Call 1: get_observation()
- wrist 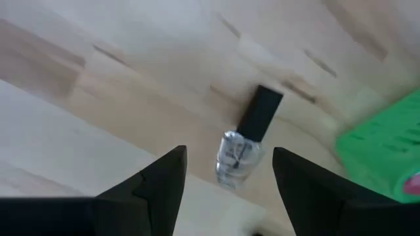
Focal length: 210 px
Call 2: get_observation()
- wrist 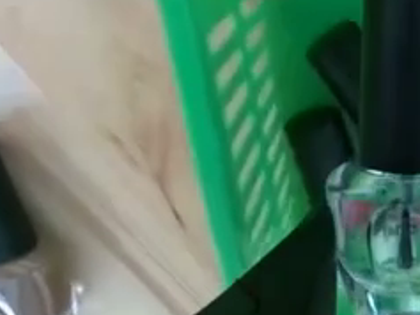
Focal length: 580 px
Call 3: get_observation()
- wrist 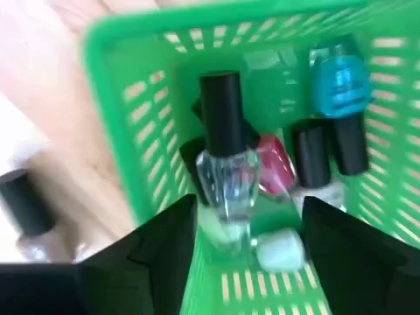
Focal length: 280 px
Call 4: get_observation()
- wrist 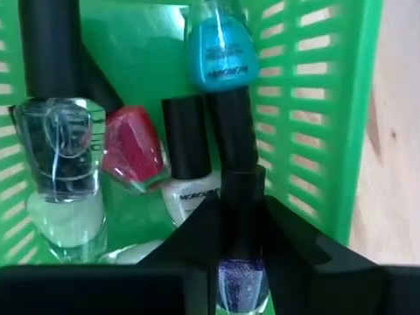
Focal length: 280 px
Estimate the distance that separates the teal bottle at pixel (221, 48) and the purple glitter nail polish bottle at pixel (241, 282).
7.7 cm
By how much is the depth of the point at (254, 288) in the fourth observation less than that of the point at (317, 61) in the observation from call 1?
3.0 cm
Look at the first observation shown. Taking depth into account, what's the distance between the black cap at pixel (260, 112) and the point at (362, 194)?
7.0 cm
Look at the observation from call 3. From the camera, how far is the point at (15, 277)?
3.7 cm
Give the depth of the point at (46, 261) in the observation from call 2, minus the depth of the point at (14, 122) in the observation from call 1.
6.3 cm
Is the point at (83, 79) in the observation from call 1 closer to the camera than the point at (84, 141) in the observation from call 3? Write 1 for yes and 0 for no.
1
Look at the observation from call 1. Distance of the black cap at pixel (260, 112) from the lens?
12.4 cm
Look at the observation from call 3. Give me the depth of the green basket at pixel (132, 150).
8.3 cm
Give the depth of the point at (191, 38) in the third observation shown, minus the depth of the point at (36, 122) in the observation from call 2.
-7.6 cm
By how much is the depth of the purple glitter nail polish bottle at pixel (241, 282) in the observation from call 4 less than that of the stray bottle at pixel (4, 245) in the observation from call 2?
7.7 cm
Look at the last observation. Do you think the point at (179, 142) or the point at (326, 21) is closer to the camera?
the point at (326, 21)
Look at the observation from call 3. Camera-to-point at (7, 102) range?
13.1 cm
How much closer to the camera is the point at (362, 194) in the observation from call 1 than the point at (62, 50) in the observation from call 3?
6.2 cm
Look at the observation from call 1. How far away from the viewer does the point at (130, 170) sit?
13.0 cm
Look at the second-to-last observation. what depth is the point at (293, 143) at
13.4 cm
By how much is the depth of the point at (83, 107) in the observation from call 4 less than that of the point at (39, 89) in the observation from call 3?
4.3 cm
